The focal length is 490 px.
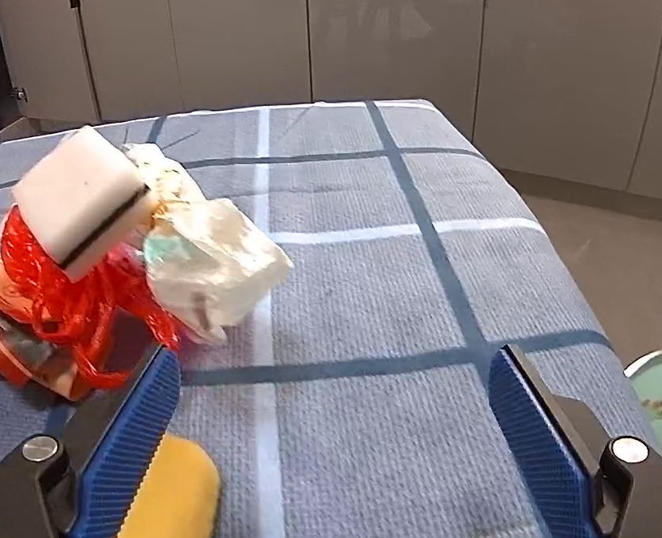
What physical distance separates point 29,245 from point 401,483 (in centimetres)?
20.6

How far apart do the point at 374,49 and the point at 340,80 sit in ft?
0.413

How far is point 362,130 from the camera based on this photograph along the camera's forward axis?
424 mm

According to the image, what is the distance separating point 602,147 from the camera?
1041 millimetres

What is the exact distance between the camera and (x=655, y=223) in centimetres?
110.7

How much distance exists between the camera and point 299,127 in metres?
0.433

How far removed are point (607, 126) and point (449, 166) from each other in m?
0.884

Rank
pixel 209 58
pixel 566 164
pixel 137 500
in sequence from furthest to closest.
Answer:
pixel 209 58 → pixel 566 164 → pixel 137 500

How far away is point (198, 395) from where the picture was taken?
8.73 inches

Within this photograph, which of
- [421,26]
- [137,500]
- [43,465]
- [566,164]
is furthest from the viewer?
[566,164]

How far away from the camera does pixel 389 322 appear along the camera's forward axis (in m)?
0.254

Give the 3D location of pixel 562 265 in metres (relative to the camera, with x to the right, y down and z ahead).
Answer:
(0.144, 0.000, 0.284)

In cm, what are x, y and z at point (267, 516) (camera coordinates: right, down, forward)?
(-2.5, 9.7, 17.4)

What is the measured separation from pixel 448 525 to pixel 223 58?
4.313ft

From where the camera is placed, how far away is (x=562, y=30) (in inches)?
35.70

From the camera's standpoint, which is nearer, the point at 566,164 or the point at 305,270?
the point at 305,270

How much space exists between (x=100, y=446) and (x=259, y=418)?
0.463ft

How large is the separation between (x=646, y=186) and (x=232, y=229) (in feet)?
4.033

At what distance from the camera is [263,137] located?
41.9 cm

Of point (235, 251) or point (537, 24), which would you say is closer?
point (235, 251)

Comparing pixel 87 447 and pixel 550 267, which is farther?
pixel 550 267

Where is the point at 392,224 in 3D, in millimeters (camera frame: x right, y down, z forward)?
(40, -29, 319)

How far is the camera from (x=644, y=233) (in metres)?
1.078
